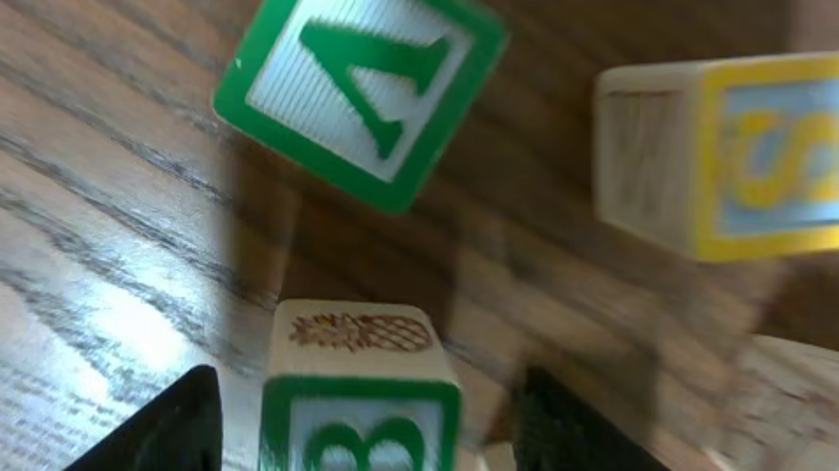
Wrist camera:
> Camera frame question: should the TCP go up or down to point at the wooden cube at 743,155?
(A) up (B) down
A
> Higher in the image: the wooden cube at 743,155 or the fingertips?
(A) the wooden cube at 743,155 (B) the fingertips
A
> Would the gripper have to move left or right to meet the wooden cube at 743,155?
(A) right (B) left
A
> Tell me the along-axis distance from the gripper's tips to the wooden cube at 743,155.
0.7 centimeters
